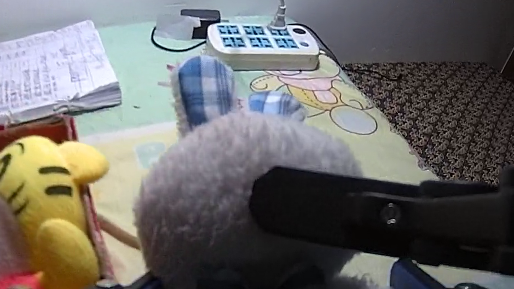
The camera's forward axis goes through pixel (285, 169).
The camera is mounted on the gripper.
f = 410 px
Prompt: Where would the written notebook be in the camera's coordinate system (x forward, y right, z down)? Give x, y, z in inches.
Response: (17.5, -12.6, -4.6)

Prompt: Hey, could you tell me where the yellow tiger plush sits relative to the gripper camera? Give me x, y, z in inches, with the axes defined as x forward, y right, z down.
Response: (7.3, -5.3, 0.2)

Prompt: Give the white power strip's coordinates in the camera frame, in inches, with axes x forward, y right, z down.
Response: (22.3, -2.7, -6.7)

